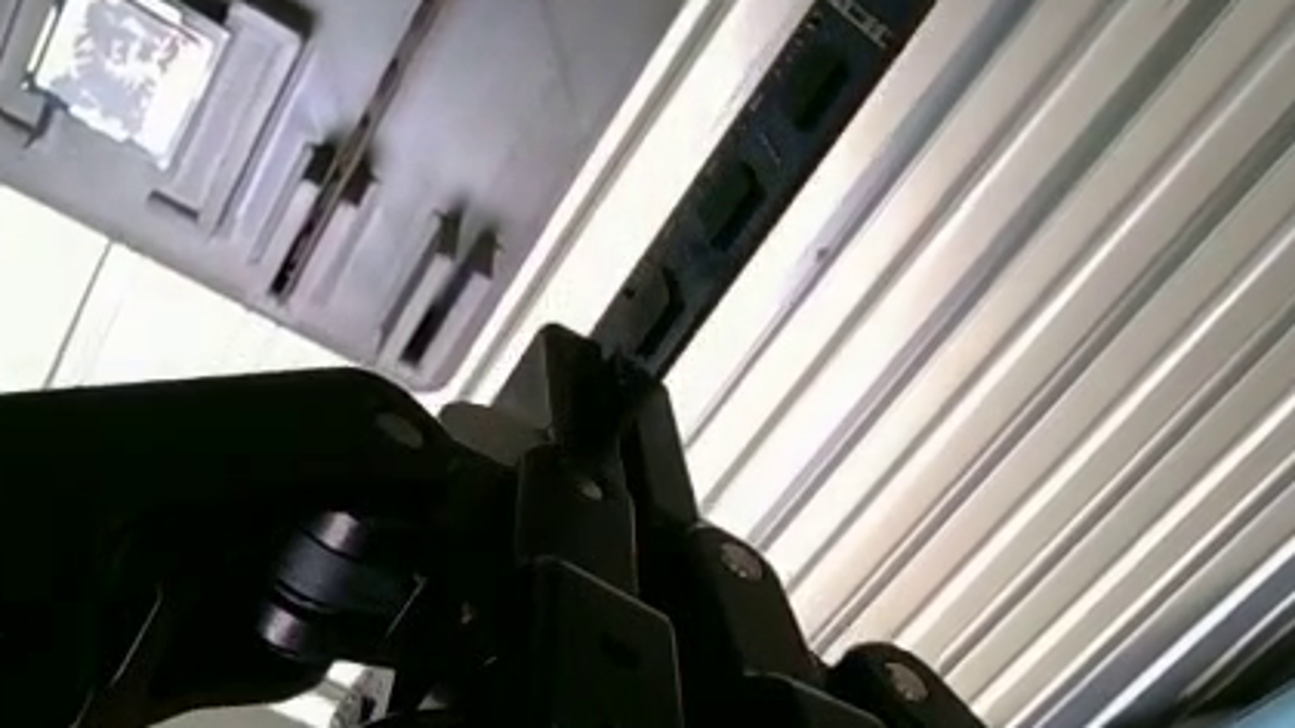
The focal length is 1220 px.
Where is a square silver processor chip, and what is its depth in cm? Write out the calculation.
Position in the image: (124, 60)
Endpoints: (51, 18), (202, 101)
Size in pixels = sqrt((202 - 51)^2 + (101 - 18)^2) = 172 px
True size ≈ 3.7 cm
Distance from the camera = focal length * true size / size in pixels = 1220 * 3.7 / 172 = 26.2 cm
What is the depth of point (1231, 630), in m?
0.384
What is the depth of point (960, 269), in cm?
32.3
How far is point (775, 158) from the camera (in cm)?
12.9
